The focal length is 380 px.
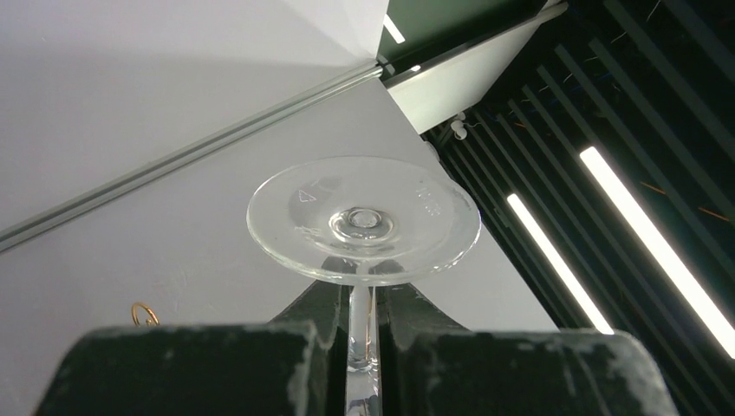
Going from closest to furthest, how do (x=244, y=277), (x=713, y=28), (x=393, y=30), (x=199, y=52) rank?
(x=199, y=52) → (x=244, y=277) → (x=393, y=30) → (x=713, y=28)

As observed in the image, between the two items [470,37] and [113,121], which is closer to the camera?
[113,121]

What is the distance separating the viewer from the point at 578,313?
275.6 cm

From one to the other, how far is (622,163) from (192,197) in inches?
80.11

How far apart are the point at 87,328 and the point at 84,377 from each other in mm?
848

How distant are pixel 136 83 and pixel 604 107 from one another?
194.3 cm

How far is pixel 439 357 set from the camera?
0.03 m

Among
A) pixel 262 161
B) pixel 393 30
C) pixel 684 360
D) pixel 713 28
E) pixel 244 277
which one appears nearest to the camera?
pixel 244 277

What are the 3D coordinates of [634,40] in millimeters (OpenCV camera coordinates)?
(1136, -737, 1614)

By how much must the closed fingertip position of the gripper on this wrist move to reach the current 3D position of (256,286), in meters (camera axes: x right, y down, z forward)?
(-0.233, 0.136, 0.600)

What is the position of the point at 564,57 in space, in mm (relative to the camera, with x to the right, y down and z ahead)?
(932, -739, 1809)

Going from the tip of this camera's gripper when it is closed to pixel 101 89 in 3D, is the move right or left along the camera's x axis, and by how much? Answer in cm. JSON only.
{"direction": "left", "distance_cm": 39.6}

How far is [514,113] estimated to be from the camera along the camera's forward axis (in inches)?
94.83

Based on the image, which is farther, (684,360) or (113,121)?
(684,360)

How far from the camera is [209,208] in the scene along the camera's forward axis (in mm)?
776

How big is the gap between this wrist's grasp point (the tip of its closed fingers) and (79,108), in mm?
615

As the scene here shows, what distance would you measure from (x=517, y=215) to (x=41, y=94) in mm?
2714

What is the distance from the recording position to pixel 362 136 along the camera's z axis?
2.874ft

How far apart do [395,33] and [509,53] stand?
83.8 cm

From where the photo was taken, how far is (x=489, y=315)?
2.603ft

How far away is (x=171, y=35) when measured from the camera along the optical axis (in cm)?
53.2

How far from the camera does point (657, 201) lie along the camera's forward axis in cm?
188.2

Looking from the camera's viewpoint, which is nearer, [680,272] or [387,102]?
[387,102]

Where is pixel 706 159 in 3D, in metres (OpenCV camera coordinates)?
(1.482, -0.220, 1.646)

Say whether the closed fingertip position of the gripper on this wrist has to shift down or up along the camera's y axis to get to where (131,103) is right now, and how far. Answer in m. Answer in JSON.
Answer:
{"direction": "up", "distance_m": 0.189}

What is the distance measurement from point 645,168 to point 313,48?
5.984 feet

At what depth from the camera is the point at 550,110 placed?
2.11 m
